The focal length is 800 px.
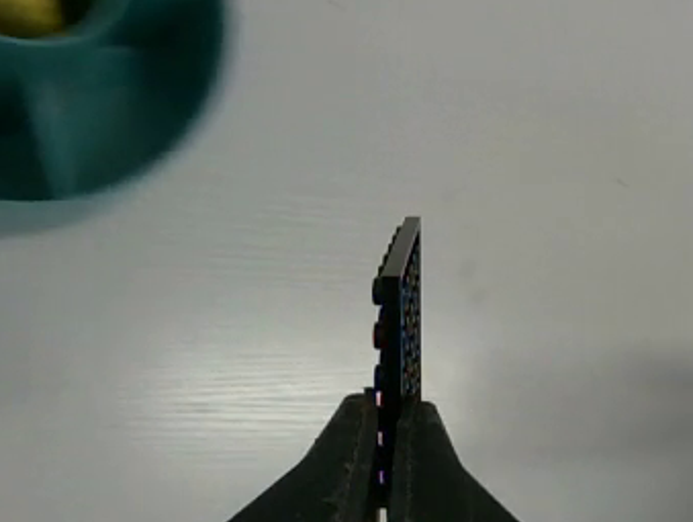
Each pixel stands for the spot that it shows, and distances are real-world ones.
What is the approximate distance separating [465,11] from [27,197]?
27.1 cm

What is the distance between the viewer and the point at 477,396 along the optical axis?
44.1 cm

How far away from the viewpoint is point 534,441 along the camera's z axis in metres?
0.45

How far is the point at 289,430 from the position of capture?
39.1 centimetres

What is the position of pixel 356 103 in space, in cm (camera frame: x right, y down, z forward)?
(0.6, -8.3, 43.4)

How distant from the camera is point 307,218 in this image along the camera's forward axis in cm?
41.2

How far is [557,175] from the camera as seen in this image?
0.49m

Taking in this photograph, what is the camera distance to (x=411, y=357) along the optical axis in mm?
149

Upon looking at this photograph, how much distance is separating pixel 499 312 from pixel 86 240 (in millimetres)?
224

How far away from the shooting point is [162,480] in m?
0.36

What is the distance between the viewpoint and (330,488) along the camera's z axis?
0.317 feet

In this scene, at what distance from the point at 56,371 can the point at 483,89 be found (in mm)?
280

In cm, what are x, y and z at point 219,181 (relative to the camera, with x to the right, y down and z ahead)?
(-6.0, -3.8, 39.5)

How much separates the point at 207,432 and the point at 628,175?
318 millimetres

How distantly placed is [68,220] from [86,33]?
12.2cm

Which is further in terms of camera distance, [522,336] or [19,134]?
[522,336]

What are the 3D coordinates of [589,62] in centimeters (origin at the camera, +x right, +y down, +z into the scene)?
(15.8, -12.8, 51.4)

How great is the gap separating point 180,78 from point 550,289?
0.26 m

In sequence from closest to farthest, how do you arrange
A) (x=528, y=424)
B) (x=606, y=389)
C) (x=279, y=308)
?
(x=279, y=308) < (x=528, y=424) < (x=606, y=389)

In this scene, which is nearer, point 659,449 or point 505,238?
point 505,238

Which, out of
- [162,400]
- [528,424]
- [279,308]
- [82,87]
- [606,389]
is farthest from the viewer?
[606,389]

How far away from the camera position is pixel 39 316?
1.154 ft

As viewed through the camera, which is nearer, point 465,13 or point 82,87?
point 82,87
